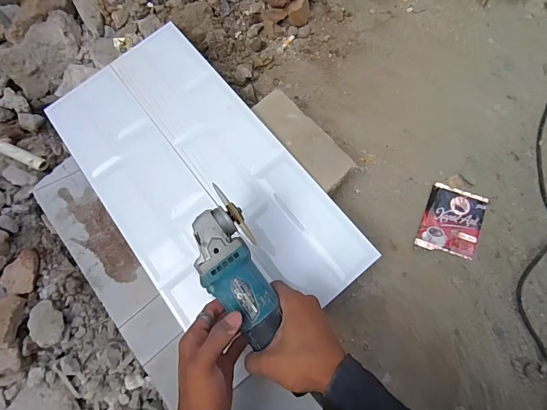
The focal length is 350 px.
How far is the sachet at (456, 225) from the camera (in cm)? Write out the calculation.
Edge pixels: (463, 190), (442, 251)
Actual size ≈ 10.9 cm
Size in the image = √((463 − 442)² + (251 − 190)²) = 65 px
Distance = focal length × actual size / size in the image = 350 × 10.9 / 65 = 58.7 cm
